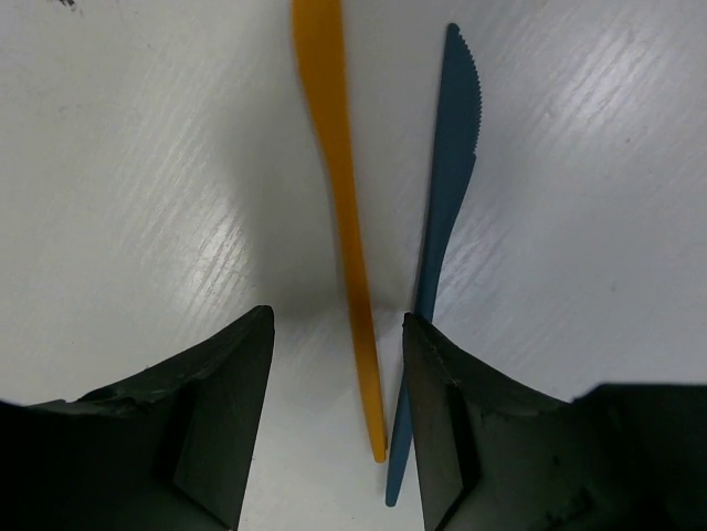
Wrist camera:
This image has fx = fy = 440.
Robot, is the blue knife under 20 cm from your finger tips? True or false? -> true
